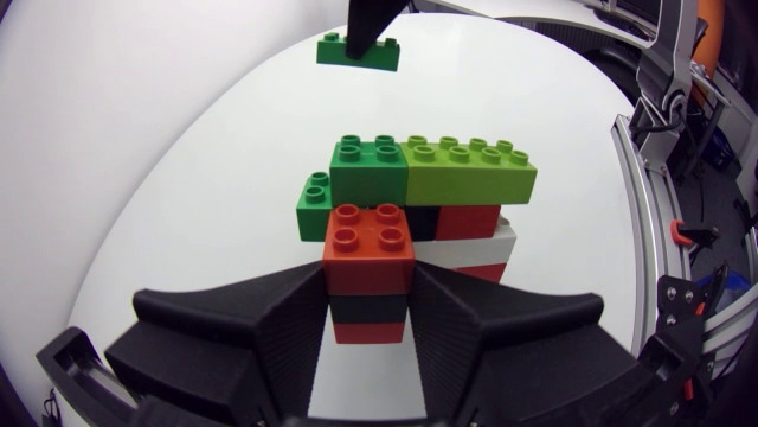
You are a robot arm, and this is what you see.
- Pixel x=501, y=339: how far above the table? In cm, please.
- about 19.7 cm
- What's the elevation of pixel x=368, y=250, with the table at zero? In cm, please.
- about 15.7 cm
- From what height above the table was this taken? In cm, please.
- about 24.5 cm
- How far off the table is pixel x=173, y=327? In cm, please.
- about 20.8 cm
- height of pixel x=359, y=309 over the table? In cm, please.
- about 13.8 cm
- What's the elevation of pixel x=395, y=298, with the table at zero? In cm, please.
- about 14.1 cm
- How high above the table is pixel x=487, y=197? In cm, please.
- about 14.4 cm
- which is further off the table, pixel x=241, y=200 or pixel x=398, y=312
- pixel x=398, y=312
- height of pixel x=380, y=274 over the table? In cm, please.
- about 15.2 cm
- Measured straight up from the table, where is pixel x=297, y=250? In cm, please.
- about 0.0 cm
